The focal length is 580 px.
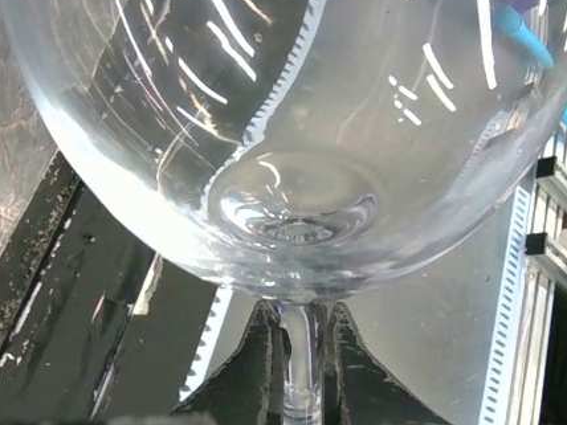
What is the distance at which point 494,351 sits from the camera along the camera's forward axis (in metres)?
0.624

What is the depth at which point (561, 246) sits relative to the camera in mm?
704

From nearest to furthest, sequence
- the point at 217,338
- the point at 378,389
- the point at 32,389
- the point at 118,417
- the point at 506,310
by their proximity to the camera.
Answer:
the point at 378,389, the point at 32,389, the point at 118,417, the point at 217,338, the point at 506,310

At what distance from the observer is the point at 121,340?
0.364 m

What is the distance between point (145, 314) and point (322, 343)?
0.287 meters

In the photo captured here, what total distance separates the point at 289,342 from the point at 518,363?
626 mm

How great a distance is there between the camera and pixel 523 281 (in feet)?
2.249

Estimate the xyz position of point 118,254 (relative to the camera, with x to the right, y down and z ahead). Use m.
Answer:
(-0.105, 0.028, 0.373)

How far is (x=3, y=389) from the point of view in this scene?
321mm

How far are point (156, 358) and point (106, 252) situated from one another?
3.01 inches

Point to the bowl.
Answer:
(300, 77)

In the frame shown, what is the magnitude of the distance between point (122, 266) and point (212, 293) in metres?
0.068

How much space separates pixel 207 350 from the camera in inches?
15.77

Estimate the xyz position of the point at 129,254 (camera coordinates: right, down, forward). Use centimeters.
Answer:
(-10.0, 2.8, 37.7)

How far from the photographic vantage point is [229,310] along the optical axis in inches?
16.42

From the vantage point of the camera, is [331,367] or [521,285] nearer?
[331,367]

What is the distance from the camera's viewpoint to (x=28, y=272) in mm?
341

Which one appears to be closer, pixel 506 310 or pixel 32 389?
pixel 32 389
